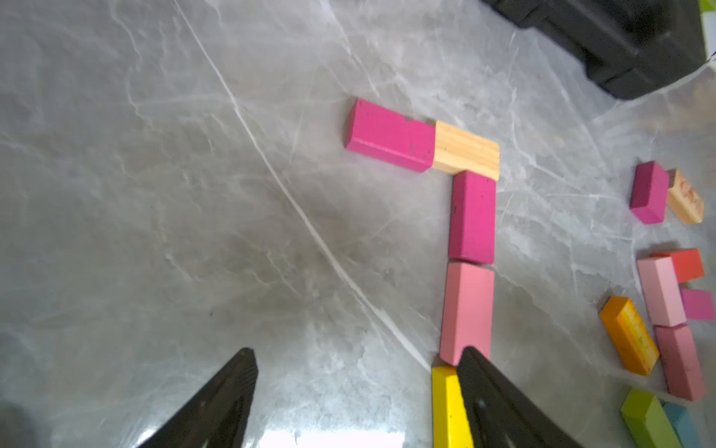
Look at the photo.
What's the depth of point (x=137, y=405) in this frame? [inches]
4.5
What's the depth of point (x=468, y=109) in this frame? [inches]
8.4
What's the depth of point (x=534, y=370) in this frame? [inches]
7.6
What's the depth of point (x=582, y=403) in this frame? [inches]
8.1
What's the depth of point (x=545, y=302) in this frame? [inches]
8.2
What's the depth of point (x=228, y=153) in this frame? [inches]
5.6
